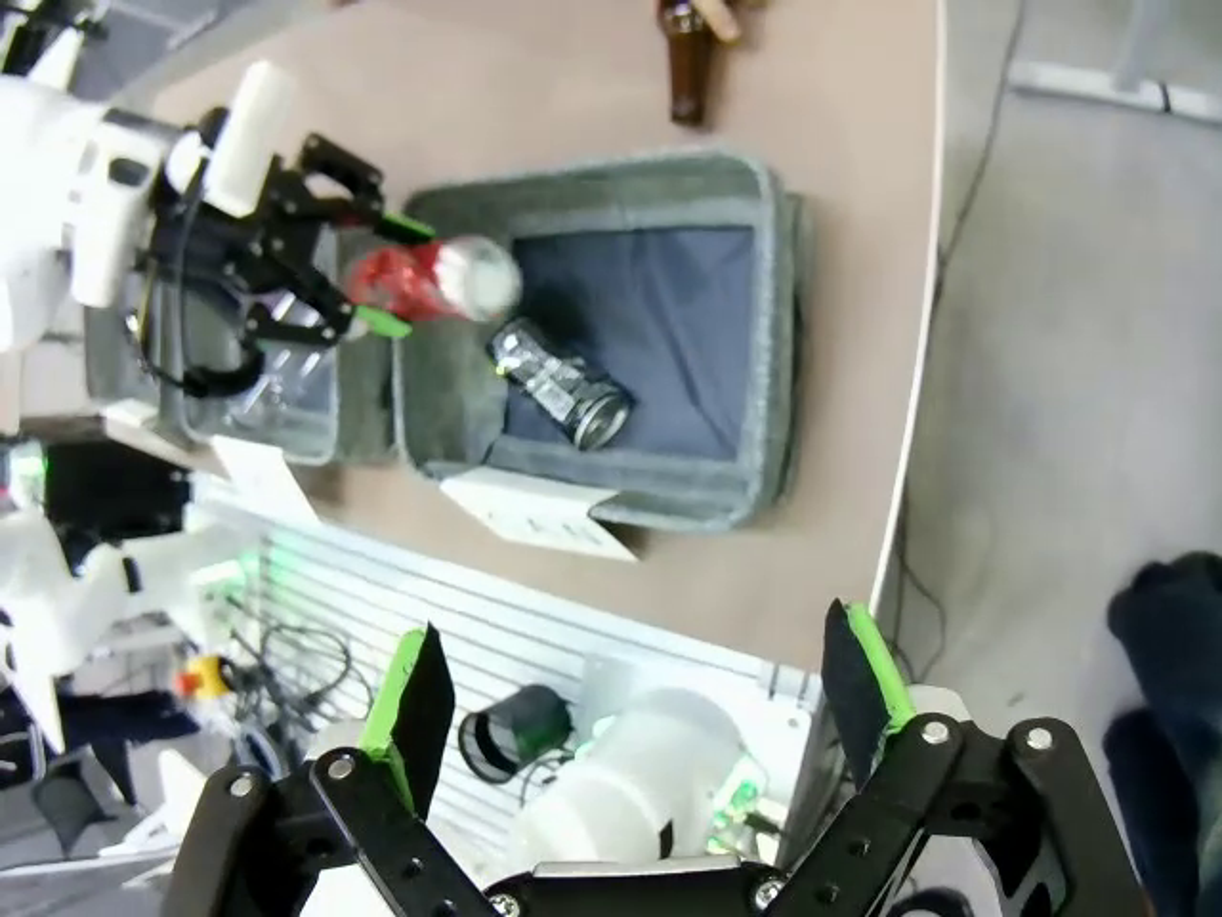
The estimated length of the black can near (579,396) is 119 millimetres.
The real-world width of the black can near (579,396) is close to 46 millimetres.
